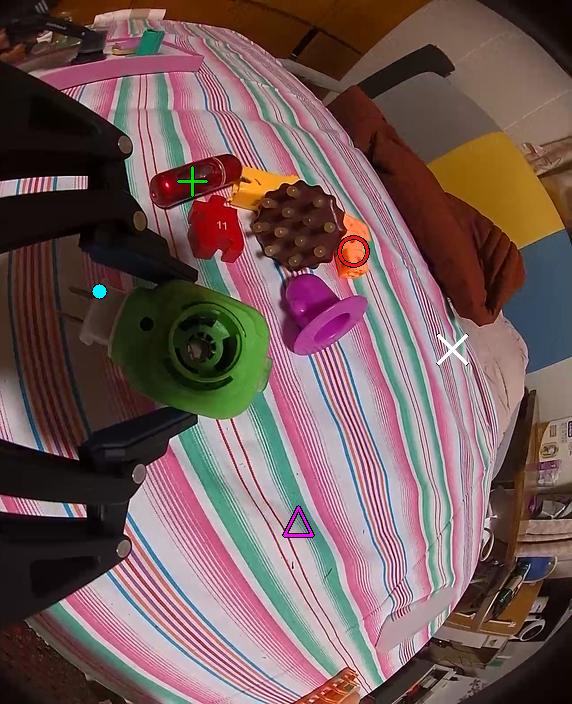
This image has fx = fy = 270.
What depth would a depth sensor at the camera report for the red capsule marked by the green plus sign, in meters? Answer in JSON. {"answer_m": 0.152}
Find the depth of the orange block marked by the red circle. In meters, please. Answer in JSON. {"answer_m": 0.215}
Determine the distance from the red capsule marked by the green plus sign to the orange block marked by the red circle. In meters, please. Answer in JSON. {"answer_m": 0.143}
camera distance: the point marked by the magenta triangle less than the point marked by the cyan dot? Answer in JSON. {"answer": false}
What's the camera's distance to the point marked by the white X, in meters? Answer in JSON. {"answer_m": 0.297}
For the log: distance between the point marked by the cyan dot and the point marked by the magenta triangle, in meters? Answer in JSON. {"answer_m": 0.178}
